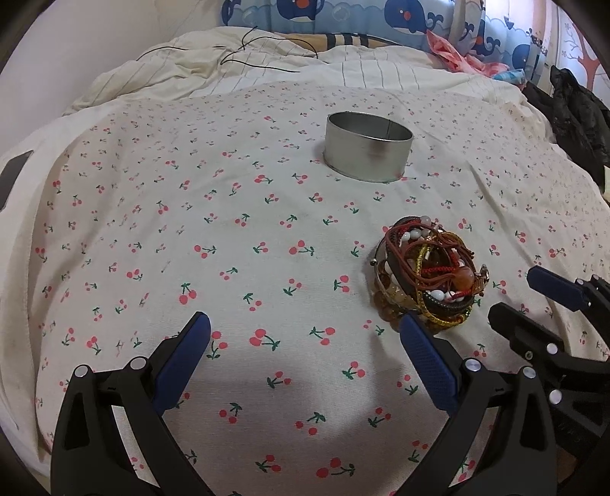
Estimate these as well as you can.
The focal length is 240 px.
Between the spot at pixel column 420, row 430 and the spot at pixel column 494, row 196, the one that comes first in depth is the spot at pixel column 420, row 430.
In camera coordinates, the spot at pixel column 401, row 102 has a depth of 0.365 m.
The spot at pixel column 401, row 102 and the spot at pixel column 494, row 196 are 0.283 m apart.
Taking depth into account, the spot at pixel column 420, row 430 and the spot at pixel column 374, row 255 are 0.128 m apart.
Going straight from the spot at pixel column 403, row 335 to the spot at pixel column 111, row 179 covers 0.376 m.
